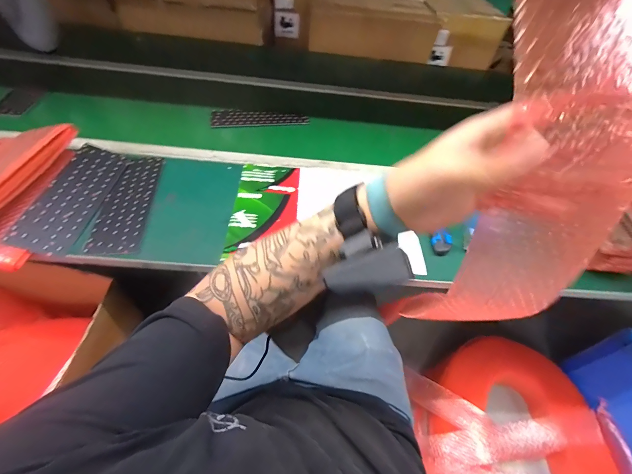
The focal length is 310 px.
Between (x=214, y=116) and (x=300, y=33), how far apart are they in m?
1.041

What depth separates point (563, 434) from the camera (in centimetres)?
103.9

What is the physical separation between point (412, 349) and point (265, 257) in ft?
3.642

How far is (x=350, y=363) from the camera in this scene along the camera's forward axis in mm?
564

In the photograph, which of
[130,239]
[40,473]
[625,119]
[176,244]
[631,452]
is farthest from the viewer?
[631,452]

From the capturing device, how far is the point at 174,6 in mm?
1142

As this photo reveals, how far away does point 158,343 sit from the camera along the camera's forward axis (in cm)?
27.0

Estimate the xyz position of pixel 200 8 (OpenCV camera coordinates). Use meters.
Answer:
(-0.409, -0.808, 1.089)

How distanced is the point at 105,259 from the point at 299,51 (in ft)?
5.119

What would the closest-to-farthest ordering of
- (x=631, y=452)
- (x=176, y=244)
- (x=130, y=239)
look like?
1. (x=130, y=239)
2. (x=176, y=244)
3. (x=631, y=452)

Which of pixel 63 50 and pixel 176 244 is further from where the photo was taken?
pixel 63 50

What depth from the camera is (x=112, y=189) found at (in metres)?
0.659

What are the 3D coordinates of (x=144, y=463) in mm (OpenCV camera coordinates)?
(-102, 135, 184)

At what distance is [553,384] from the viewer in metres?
1.093

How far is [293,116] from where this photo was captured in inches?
36.83

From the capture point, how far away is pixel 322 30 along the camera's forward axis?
125.4 centimetres

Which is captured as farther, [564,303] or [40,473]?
[564,303]

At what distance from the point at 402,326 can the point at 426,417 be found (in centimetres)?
33.2

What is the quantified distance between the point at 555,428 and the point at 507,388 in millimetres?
168

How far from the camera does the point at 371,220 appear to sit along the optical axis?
25.8cm

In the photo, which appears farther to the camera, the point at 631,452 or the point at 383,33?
the point at 383,33

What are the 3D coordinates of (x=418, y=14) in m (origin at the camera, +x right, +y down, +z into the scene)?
(0.422, -0.918, 1.275)

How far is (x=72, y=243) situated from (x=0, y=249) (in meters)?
0.097
